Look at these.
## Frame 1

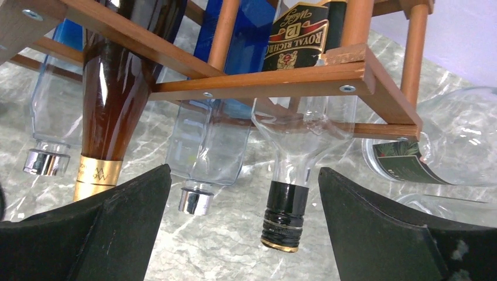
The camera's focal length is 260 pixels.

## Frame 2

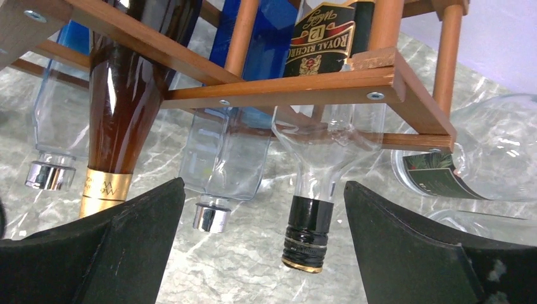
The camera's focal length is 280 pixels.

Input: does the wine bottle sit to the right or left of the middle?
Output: right
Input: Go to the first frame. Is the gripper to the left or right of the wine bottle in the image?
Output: left
